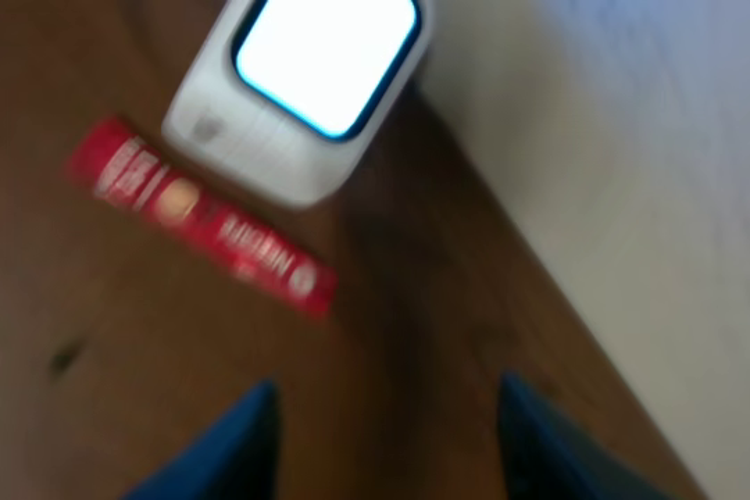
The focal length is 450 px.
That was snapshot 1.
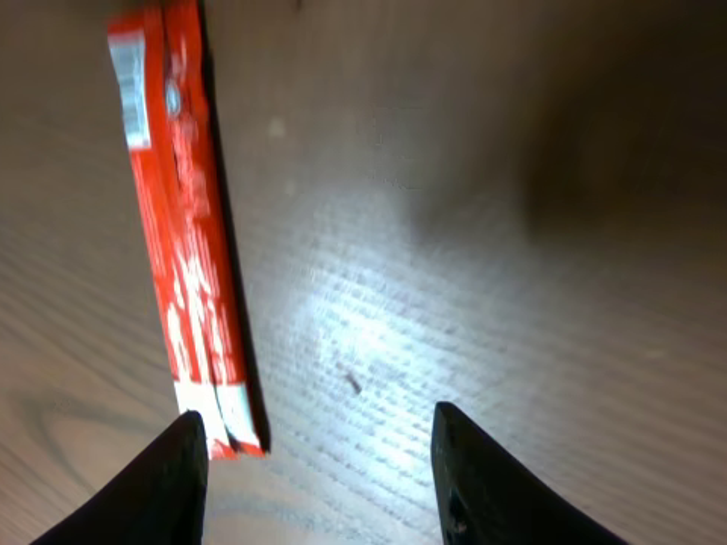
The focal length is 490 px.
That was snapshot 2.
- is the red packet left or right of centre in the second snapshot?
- left
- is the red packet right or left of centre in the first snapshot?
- left
